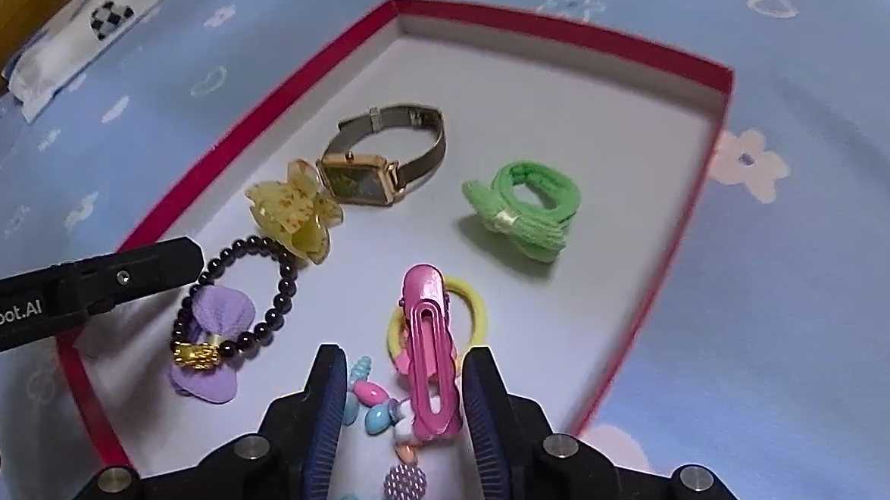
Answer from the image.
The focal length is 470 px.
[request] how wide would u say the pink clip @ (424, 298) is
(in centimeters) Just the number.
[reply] 1.7
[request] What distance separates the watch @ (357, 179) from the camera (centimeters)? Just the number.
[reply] 20.6
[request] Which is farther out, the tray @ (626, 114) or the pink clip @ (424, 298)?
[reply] tray
